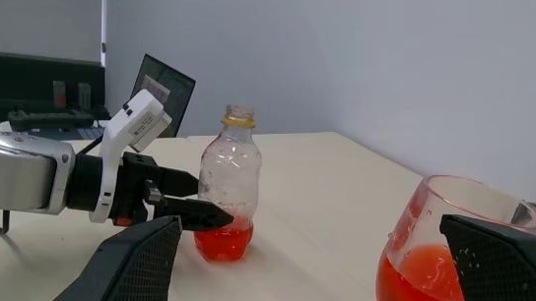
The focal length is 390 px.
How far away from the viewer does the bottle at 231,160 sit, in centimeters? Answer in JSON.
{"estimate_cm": 35.7}
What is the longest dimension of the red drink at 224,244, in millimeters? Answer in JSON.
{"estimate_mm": 56}
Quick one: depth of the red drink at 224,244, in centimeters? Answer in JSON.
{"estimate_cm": 38.5}
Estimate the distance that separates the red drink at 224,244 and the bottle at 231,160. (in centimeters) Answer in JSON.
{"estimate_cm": 8.6}
